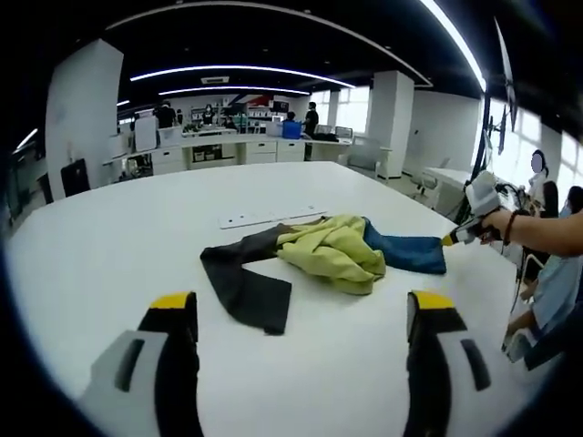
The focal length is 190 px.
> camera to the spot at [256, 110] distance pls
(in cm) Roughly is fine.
About 559 cm from the camera.
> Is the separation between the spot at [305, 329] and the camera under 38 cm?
Yes.
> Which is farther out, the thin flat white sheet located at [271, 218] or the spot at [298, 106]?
It would be the spot at [298, 106].
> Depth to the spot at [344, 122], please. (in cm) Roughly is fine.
Somewhere near 556 cm.
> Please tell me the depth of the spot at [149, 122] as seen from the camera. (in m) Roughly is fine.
It's about 1.43 m away.
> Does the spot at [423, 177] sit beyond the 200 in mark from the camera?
No.
